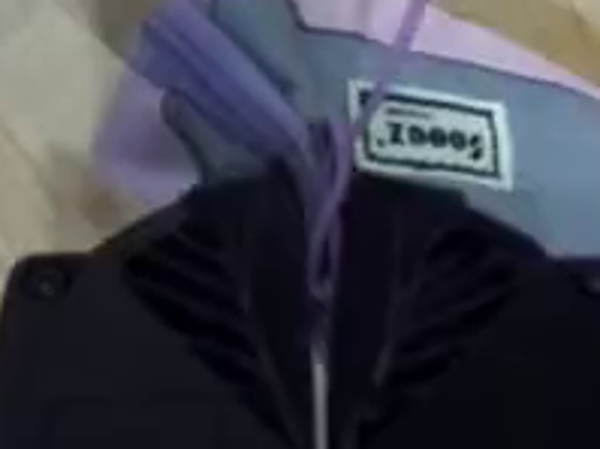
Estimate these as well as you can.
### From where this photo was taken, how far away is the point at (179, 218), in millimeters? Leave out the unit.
176

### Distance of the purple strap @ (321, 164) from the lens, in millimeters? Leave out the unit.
190

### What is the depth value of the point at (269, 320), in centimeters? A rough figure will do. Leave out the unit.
16

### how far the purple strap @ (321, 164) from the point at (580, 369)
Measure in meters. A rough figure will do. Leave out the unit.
0.06

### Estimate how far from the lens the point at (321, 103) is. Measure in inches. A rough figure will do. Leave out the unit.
8

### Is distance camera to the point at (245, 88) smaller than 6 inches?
no

